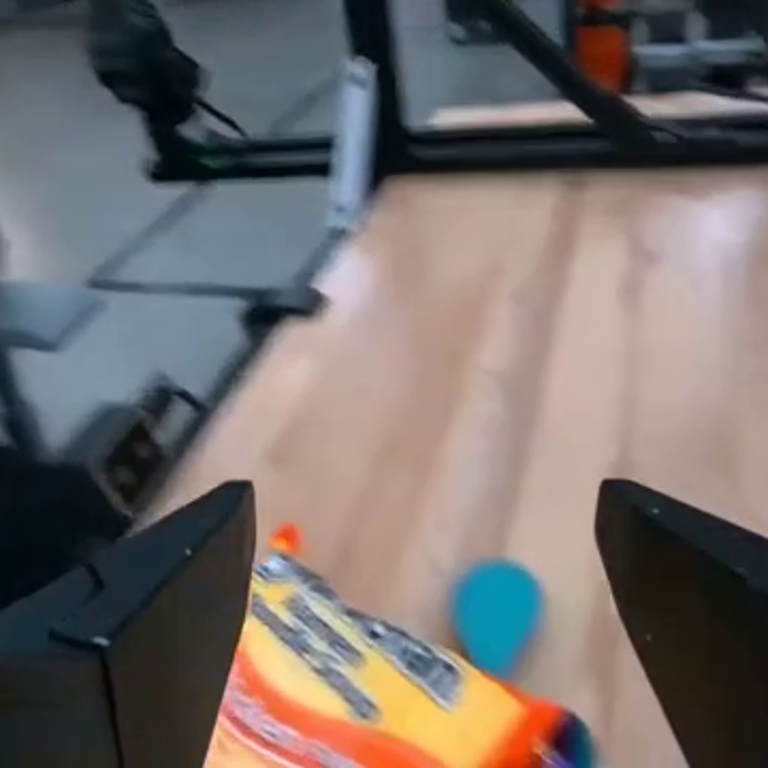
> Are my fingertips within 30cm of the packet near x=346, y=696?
Yes.
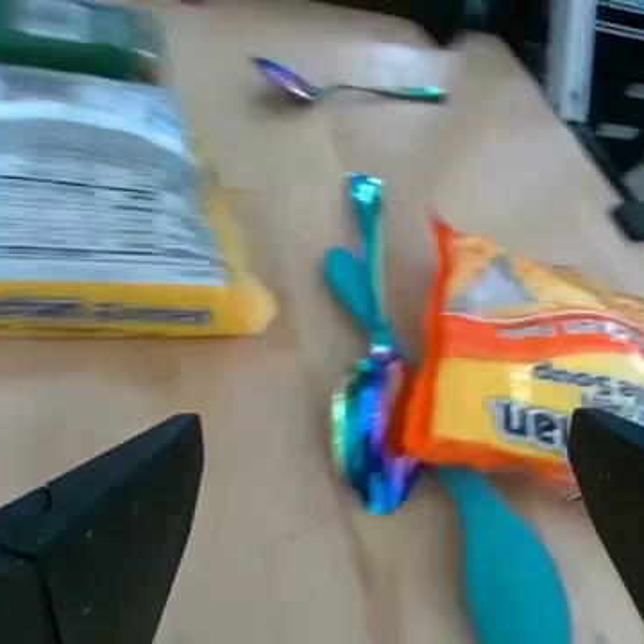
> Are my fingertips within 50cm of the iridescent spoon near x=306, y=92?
Yes.
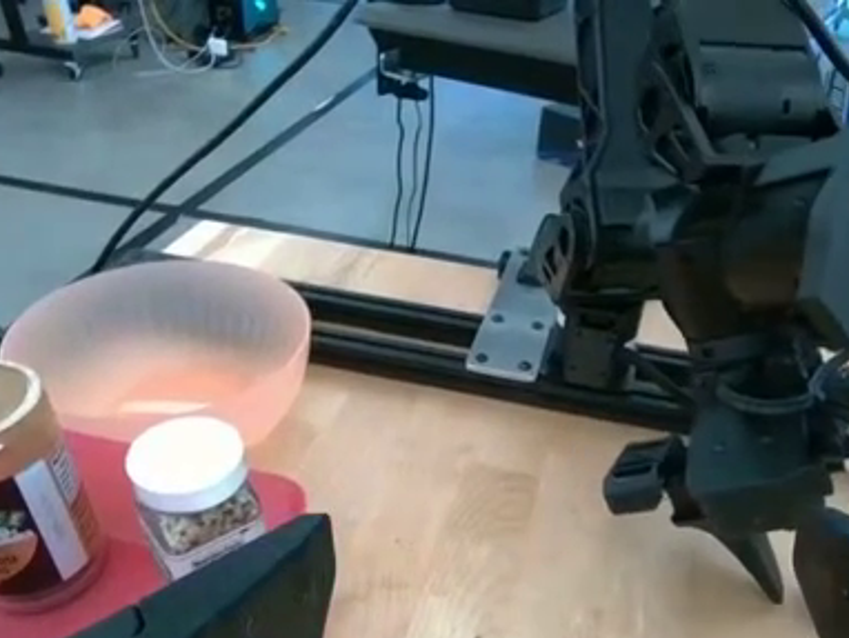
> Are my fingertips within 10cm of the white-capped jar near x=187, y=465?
No.
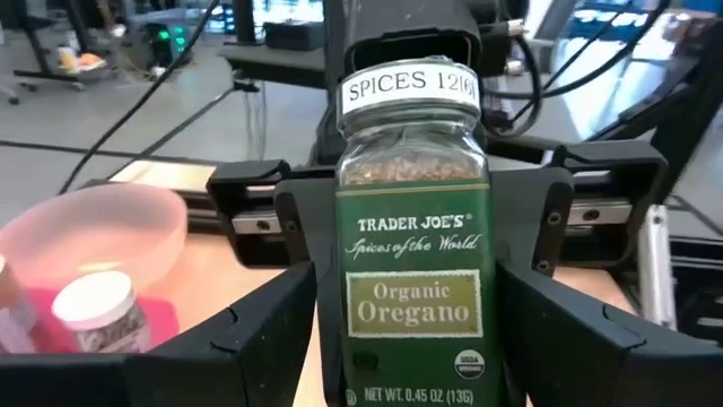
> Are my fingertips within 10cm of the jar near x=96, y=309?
No.
